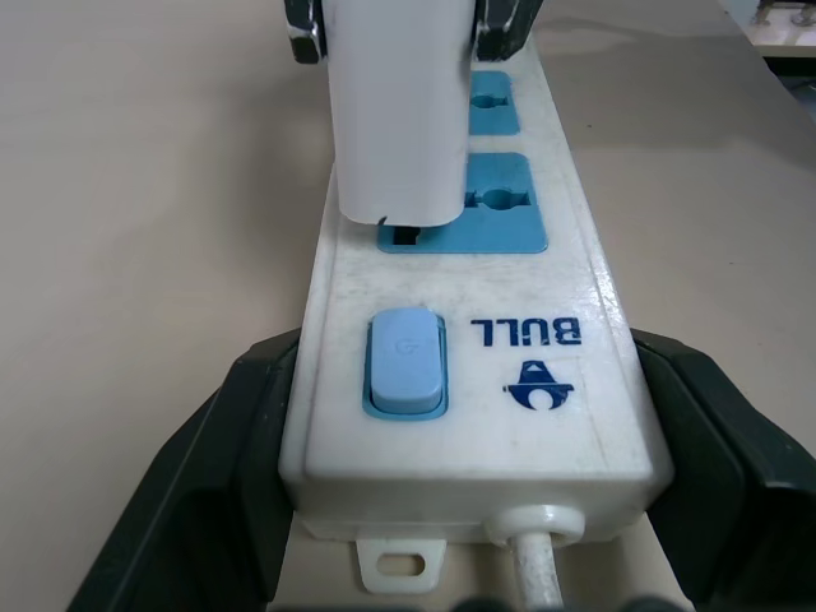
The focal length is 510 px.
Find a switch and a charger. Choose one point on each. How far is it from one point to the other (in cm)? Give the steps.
Switch: pixel (406, 364), depth ≈ 7.7 cm
Charger: pixel (393, 107), depth ≈ 7.4 cm
Difference across the image ≈ 3.8 cm
Depth difference = 7.7 - 7.4 = 0.3 cm
Total distance = sqrt(difference across the image^2 + depth difference^2) = sqrt(3.8^2 + 0.3^2) = 3.8 cm
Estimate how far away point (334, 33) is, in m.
0.070
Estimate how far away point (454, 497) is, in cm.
7.4
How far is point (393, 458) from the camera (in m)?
0.071
